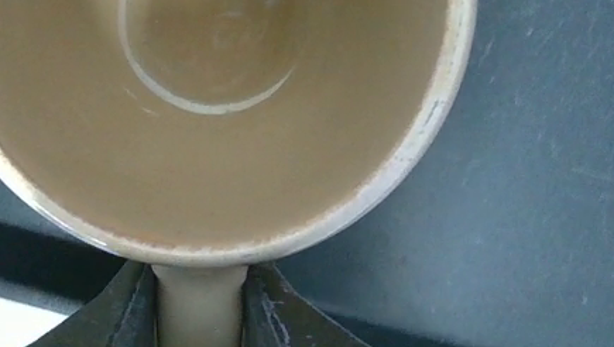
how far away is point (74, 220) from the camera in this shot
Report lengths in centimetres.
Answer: It's roughly 9.9 cm from the lens.
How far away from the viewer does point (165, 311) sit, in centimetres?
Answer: Somewhere near 12.3 cm.
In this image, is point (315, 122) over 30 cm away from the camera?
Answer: no
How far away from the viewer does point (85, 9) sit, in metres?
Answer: It's roughly 0.135 m from the lens.
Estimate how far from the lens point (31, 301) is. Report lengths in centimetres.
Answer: 16.8 cm from the camera.
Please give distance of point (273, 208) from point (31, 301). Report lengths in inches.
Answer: About 3.8 in.
